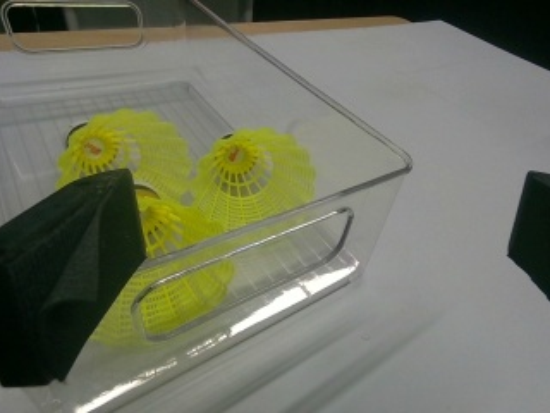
**quick q: the shuttlecocks near x=246, y=172 farther from cam than point x=279, y=314?**
Yes.

**quick q: point x=533, y=80 farther from cam than point x=483, y=388?**
Yes.

**quick q: point x=497, y=339 farther from cam than point x=171, y=298?**
Yes.

